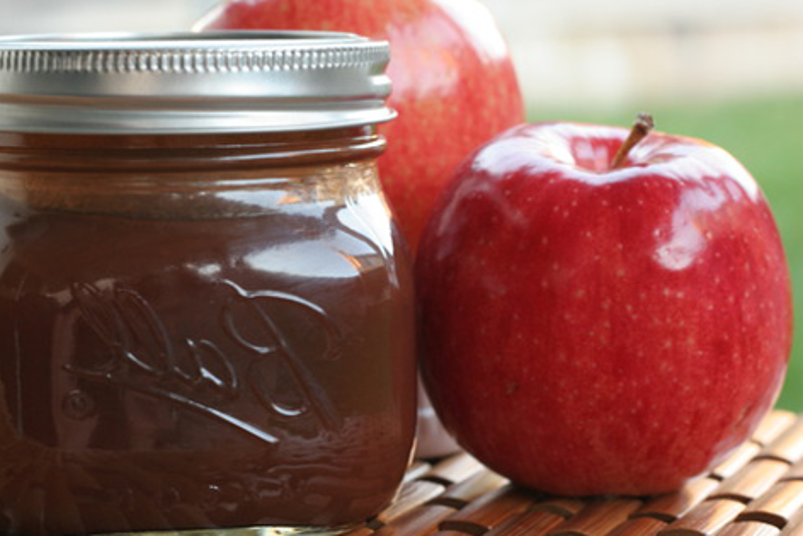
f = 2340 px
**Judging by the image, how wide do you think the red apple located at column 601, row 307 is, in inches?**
Roughly 3.3in

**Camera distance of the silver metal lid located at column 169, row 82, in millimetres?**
Roughly 471mm

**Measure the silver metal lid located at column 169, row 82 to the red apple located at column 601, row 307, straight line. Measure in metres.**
Roughly 0.110m

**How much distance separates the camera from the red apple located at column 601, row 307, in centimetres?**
Roughly 51.0cm

